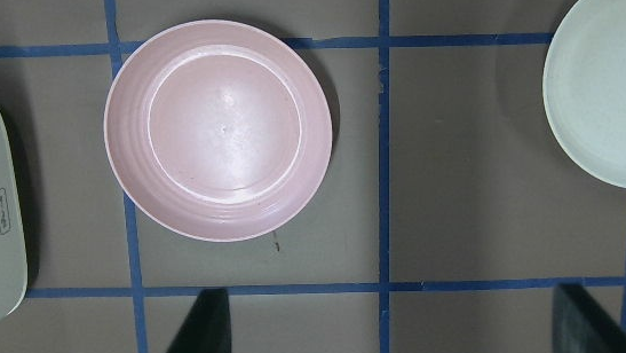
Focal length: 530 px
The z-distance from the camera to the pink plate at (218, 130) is 494 mm.
